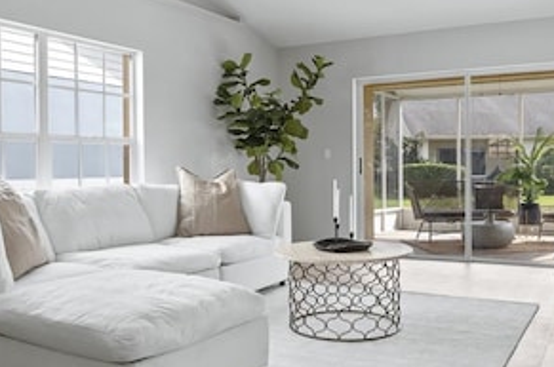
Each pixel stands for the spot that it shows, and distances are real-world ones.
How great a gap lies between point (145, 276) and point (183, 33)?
3.36 metres

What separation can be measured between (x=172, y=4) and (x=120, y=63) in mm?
774

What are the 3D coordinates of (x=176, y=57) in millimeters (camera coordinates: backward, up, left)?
(-5570, 1137, 913)

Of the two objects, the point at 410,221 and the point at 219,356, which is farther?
the point at 410,221

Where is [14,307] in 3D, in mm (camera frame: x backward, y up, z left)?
(-2469, -497, 1051)

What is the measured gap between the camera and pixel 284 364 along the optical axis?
9.91 feet

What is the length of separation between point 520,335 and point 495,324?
24 centimetres

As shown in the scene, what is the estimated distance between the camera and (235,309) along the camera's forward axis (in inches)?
102

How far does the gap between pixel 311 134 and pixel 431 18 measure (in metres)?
1.84

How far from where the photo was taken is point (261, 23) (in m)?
6.56

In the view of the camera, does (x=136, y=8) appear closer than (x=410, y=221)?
Yes

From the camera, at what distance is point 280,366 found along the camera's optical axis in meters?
2.99

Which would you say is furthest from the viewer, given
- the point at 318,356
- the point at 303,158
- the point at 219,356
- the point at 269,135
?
the point at 303,158

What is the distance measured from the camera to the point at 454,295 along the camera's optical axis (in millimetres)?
4589

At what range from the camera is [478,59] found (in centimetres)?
608

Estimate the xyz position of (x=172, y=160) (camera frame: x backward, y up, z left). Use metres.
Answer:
(-5.56, 0.20, 0.95)

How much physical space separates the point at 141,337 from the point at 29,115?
276 centimetres

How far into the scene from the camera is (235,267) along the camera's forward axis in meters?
4.37

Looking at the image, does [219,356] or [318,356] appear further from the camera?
[318,356]

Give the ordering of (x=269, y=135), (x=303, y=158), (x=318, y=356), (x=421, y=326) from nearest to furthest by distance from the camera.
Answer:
(x=318, y=356)
(x=421, y=326)
(x=269, y=135)
(x=303, y=158)

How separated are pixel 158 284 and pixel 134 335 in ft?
1.80

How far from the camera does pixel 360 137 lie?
22.6 ft

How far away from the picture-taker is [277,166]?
6114 millimetres
